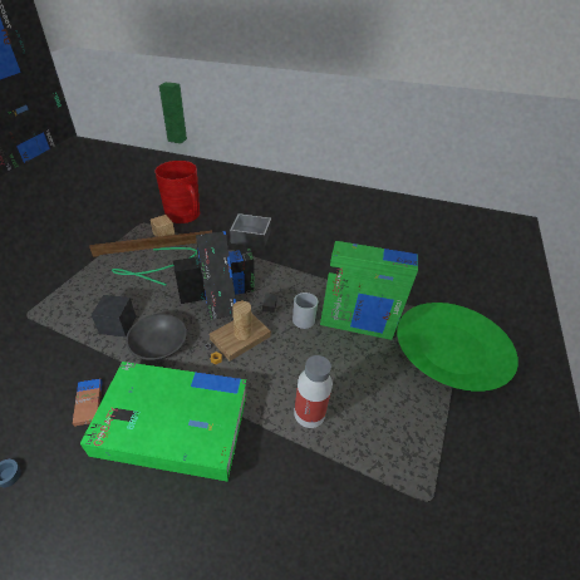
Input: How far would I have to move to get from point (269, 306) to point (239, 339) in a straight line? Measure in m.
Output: 0.088
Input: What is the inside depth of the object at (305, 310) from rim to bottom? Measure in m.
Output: 0.044
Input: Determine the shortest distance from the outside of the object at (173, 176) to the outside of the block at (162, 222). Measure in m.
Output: 0.026
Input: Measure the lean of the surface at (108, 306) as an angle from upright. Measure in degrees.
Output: 90
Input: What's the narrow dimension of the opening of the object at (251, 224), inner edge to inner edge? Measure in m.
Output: 0.058
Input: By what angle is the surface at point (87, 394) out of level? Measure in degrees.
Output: 0
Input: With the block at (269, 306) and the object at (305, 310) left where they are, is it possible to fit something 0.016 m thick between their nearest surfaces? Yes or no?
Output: Yes
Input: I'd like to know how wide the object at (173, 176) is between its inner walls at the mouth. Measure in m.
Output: 0.085
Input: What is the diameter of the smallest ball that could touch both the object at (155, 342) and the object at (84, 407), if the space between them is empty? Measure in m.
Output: 0.056
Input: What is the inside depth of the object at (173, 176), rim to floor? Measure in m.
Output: 0.105
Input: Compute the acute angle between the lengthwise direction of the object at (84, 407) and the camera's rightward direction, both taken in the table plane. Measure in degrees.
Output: 75
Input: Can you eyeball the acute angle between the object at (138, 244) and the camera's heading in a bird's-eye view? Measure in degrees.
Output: 72
